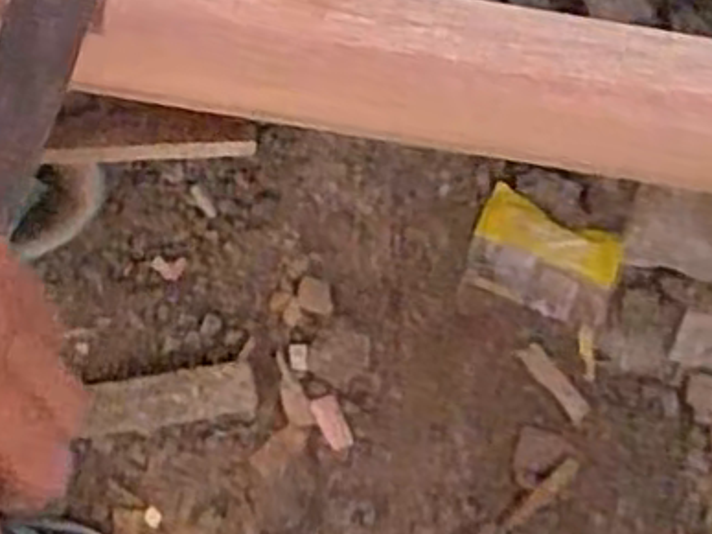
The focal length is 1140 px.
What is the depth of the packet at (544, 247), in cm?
125.9
